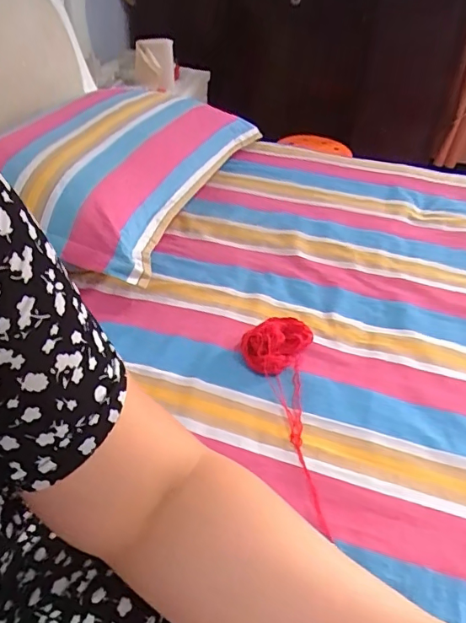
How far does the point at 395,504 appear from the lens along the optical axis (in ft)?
1.71

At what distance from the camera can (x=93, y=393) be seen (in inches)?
10.78

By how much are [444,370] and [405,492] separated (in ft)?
0.69

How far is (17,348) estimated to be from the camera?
0.785 feet

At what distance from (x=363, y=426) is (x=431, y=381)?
0.13 meters

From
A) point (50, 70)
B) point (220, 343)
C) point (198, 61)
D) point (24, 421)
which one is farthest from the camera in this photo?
point (198, 61)

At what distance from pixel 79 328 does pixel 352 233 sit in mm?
733

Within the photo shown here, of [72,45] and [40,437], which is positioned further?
[72,45]

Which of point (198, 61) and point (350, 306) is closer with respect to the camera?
point (350, 306)

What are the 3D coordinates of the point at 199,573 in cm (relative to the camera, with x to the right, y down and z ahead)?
(-1.9, 14.9, 27.7)

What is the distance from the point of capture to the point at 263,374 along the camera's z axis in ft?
2.09

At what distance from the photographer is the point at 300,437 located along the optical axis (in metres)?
0.58

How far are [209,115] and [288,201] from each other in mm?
277

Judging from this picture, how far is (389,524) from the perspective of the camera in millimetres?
505

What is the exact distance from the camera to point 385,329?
72.9 cm

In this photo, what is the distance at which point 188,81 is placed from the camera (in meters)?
1.74

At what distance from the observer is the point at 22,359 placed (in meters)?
0.24

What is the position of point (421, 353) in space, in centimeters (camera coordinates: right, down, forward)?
(27.0, 6.0, 69.4)

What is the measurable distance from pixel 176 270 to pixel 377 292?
1.117ft

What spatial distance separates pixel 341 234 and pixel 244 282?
240 mm

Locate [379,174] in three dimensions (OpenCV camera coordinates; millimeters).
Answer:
(337, -316, 1113)

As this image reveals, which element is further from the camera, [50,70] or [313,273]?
[50,70]

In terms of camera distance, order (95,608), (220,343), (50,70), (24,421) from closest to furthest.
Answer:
(24,421), (95,608), (220,343), (50,70)
